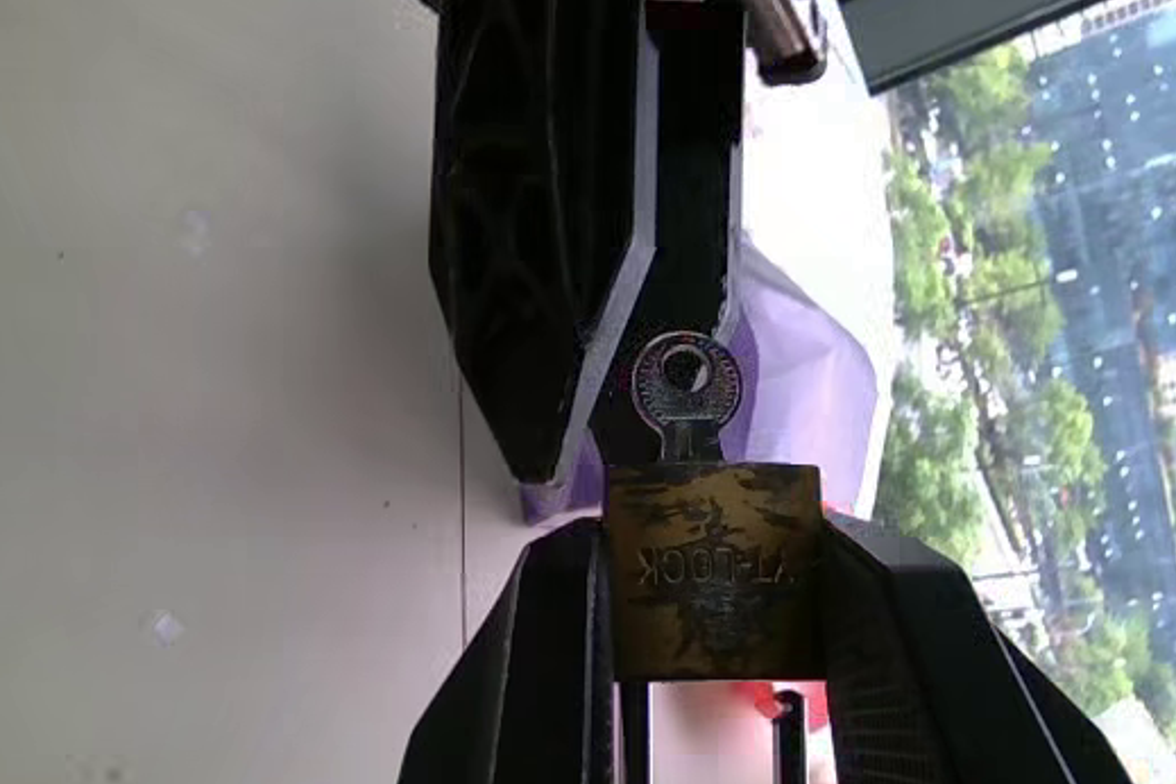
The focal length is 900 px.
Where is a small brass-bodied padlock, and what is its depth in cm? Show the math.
Location: (712, 540)
Opposite edges: (713, 463), (713, 678)
Size in pixels = 678 - 463 = 215 px
Physical size: about 2.3 cm
Depth = focal length * physical size / size in pixels = 900 * 2.3 / 215 = 9.6 cm
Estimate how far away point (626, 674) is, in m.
0.095
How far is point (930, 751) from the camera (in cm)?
6.2
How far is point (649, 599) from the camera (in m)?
0.095
